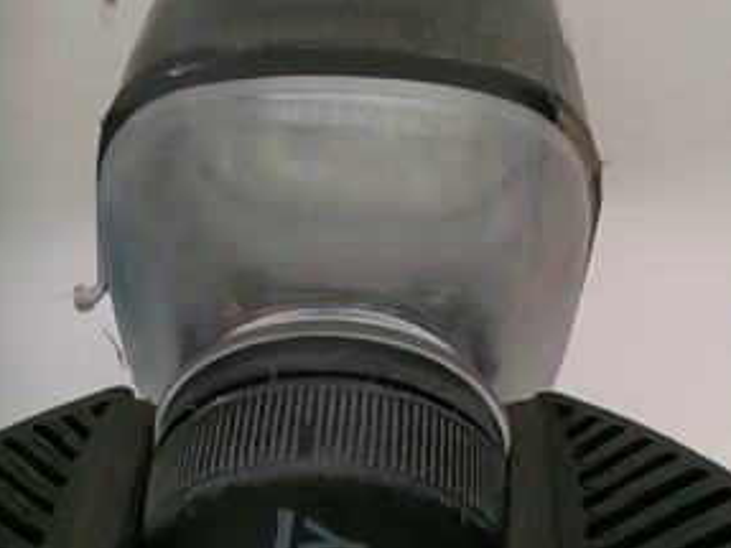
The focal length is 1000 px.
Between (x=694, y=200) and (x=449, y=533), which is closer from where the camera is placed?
(x=449, y=533)

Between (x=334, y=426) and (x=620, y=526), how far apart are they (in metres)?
0.03

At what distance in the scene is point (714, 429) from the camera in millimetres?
235

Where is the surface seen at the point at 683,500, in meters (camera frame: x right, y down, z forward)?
(0.032, 0.023, 0.097)

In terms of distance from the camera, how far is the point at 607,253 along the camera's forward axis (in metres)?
0.24

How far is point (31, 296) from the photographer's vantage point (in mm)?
237

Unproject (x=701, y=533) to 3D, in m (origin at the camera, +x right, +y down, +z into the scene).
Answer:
(0.032, 0.025, 0.092)

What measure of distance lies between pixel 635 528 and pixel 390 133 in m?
0.05

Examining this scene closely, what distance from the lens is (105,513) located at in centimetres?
9.8

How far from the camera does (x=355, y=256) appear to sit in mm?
120

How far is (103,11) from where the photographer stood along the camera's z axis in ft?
0.80

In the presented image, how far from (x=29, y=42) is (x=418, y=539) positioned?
0.19 meters

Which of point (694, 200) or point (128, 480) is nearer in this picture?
point (128, 480)

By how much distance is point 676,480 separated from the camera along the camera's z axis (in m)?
0.10

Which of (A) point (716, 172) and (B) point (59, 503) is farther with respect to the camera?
(A) point (716, 172)

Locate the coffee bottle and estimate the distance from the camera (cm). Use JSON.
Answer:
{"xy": [350, 205], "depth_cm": 12.0}

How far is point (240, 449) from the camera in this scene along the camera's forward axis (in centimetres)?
9.9

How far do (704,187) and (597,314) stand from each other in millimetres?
41
